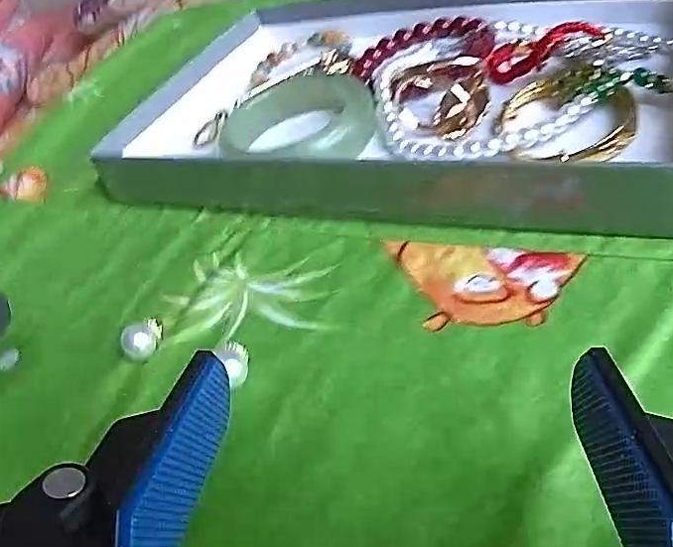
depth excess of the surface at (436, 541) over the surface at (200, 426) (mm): 37
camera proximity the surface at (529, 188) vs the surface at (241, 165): surface at (529, 188)
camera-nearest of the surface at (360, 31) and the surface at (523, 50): surface at (523, 50)
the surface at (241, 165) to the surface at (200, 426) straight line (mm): 156
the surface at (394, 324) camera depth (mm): 194
